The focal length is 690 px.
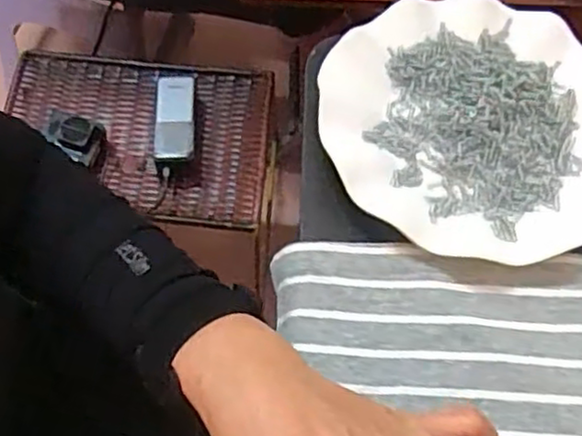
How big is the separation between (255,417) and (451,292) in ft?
0.499

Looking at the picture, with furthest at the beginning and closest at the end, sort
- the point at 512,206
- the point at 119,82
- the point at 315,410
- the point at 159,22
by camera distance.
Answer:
the point at 159,22
the point at 119,82
the point at 512,206
the point at 315,410

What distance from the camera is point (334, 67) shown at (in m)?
0.426

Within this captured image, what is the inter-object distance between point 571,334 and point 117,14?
34.52 inches

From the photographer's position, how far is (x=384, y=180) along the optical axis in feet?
1.362

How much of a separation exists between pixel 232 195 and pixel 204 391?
0.639 m

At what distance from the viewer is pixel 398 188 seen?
415 millimetres

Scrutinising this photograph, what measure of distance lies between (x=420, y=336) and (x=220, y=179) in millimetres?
587

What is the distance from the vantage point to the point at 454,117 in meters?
0.437

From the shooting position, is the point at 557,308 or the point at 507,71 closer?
the point at 557,308

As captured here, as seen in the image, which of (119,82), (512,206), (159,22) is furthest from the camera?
(159,22)

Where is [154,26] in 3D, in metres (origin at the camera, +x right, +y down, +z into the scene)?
(-0.269, -0.379, 1.344)

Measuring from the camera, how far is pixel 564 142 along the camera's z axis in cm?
43.7

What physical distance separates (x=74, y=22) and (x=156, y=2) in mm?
153

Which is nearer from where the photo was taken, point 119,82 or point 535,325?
point 535,325

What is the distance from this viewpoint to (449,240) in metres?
0.398

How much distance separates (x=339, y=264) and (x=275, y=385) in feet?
0.369

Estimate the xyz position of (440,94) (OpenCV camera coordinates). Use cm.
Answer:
(9.4, -7.8, 44.8)

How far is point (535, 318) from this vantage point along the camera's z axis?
0.392 metres

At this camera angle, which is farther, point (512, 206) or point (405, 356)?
point (512, 206)

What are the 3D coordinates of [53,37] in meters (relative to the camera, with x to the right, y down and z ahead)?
(-0.394, -0.301, 1.115)

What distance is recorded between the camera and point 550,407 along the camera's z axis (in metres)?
0.371

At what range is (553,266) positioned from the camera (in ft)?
1.317
